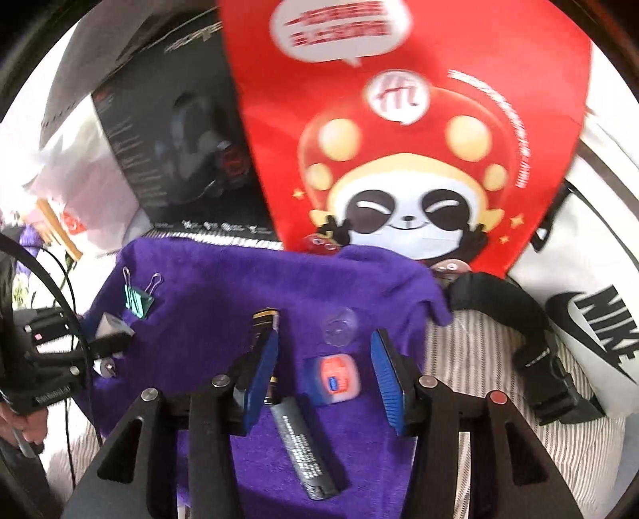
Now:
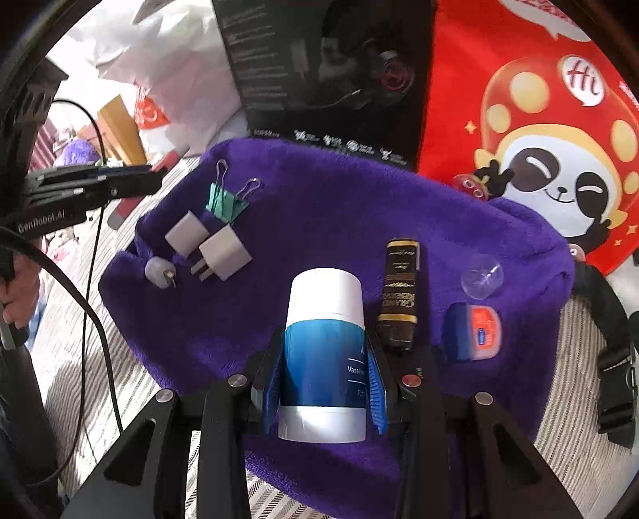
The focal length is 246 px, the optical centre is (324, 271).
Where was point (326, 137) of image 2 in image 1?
[205, 223]
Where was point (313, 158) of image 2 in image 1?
[191, 251]
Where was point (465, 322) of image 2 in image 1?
[315, 374]
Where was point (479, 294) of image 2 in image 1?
[341, 341]
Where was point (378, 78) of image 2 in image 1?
[222, 167]
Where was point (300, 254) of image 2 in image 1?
[193, 337]
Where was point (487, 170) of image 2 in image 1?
[327, 226]
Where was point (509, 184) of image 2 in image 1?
[351, 231]
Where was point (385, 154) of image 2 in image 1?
[252, 228]
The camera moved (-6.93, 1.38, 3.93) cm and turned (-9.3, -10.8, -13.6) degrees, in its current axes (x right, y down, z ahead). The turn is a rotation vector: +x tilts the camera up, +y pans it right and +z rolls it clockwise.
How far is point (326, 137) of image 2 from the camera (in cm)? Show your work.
Same point in image 1: (205, 223)
Lens distortion: too large to triangulate
Depth by eye ≈ 22.6 cm
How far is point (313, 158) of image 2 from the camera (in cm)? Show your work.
Same point in image 1: (191, 251)
Lens distortion: too large to triangulate
Depth by eye ≈ 19.2 cm
